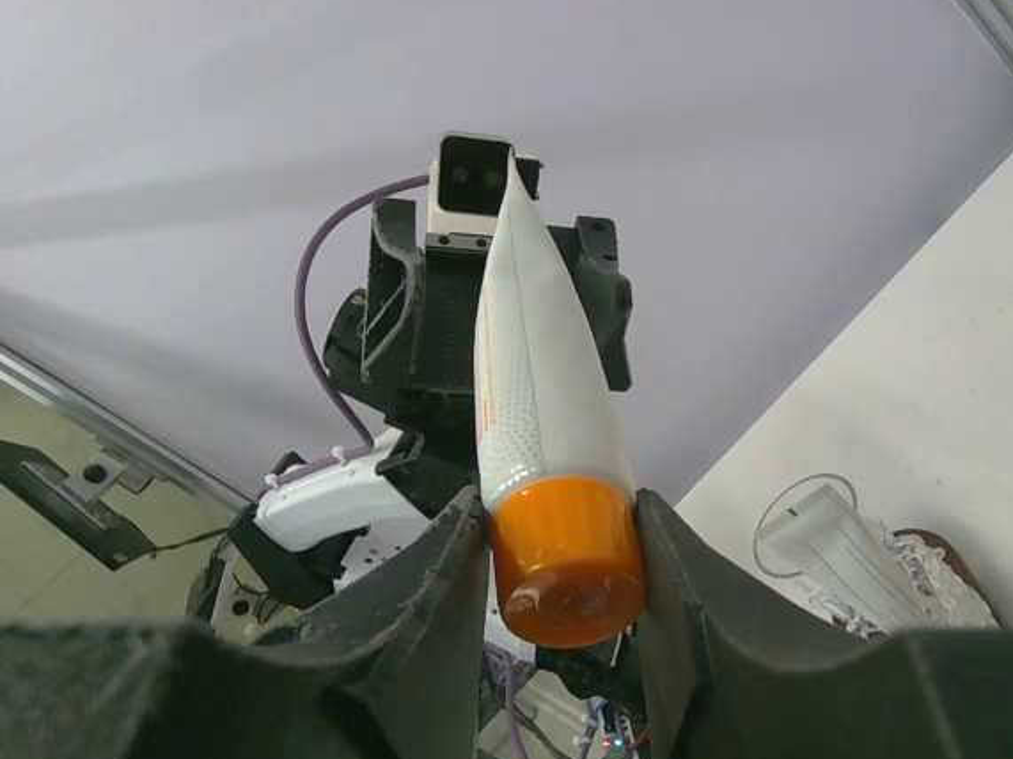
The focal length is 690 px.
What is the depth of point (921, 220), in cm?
85.6
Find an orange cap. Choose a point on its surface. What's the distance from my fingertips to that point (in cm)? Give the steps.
Where the fingertips would meet: pixel (563, 503), depth ≈ 14.9 cm
Orange cap: pixel (565, 541), depth ≈ 12.1 cm
Ahead = object depth − fingertip depth = 12.1 − 14.9 = -2.8 cm
Right of the fingertips ≈ 0.1 cm
Down from the fingertips ≈ 0.3 cm
Distance = √(ahead² + right² + down²) = √((-2.8)² + 0.1² + 0.3²) = 2.8 cm
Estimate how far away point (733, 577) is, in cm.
9.5
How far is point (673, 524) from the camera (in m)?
0.120
